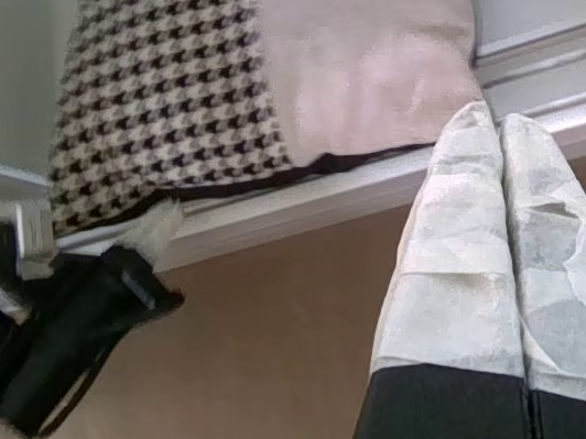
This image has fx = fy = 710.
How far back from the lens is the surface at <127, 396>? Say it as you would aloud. eighty-five centimetres
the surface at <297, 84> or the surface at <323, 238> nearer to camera the surface at <297, 84>
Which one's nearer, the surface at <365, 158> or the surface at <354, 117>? the surface at <354, 117>
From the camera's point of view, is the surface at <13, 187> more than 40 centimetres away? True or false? true
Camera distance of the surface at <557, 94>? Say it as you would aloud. sixty-one centimetres
